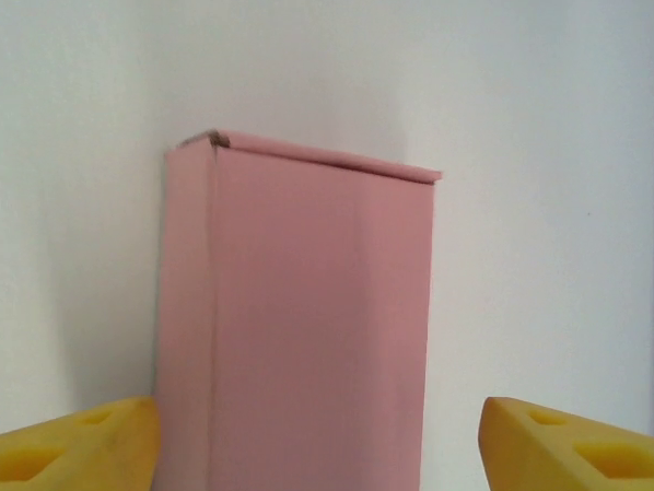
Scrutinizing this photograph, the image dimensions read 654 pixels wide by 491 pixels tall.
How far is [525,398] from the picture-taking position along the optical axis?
31.8 centimetres

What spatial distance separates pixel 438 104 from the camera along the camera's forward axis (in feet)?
0.790

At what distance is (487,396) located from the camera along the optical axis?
28.7cm

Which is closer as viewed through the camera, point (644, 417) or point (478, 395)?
point (478, 395)

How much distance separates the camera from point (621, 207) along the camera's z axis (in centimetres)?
41.0

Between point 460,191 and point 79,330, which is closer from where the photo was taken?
point 79,330

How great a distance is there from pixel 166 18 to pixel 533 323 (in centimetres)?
30.4

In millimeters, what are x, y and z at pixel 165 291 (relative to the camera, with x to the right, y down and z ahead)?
(-53, 15, 139)

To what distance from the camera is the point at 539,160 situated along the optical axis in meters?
0.312

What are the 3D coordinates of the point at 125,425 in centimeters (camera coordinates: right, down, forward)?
(-3.7, 3.3, 7.7)

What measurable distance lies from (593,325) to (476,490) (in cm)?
19.5

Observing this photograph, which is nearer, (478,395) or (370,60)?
(370,60)

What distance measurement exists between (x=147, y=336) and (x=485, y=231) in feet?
0.697

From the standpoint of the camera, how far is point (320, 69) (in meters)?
0.190

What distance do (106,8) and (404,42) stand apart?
0.472 feet

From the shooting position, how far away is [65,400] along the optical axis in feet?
0.427

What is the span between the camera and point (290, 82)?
181 mm

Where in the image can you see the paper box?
(296,329)
